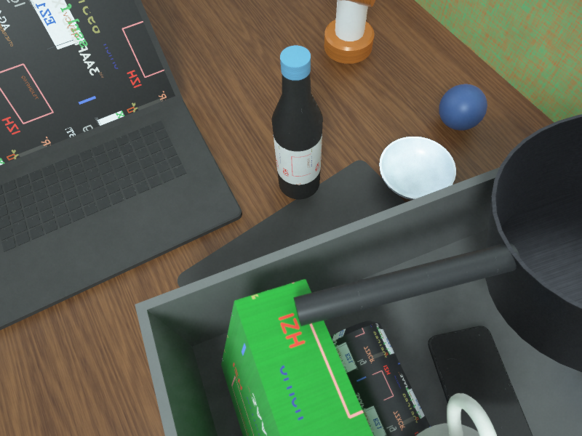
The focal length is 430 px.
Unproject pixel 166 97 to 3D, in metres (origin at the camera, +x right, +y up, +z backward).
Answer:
(-0.196, 0.190, -0.680)

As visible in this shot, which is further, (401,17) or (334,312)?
(401,17)

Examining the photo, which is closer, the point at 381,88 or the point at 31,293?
the point at 31,293

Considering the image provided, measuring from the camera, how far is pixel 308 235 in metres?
0.586

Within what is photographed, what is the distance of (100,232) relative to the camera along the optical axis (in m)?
0.587

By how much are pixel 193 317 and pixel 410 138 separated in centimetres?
39.4

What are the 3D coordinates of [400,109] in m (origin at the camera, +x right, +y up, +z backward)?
(0.174, 0.173, -0.683)

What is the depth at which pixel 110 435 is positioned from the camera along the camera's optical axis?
48.3cm

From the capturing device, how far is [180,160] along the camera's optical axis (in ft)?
2.090

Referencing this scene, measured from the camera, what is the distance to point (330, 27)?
2.372ft

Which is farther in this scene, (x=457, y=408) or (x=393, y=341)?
(x=393, y=341)

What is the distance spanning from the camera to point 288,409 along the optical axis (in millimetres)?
295

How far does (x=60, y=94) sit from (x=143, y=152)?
141 millimetres

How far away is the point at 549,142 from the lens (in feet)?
1.292

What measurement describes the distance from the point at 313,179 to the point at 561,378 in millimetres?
375

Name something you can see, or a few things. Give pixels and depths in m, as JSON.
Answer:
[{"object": "bottle", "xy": [297, 127], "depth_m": 0.479}, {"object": "ball", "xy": [463, 107], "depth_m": 0.607}, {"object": "laptop", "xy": [93, 152], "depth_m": 0.649}, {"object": "bowl", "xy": [416, 167], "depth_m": 0.626}]

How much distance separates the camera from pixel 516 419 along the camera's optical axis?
0.467 metres

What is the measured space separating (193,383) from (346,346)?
0.174m
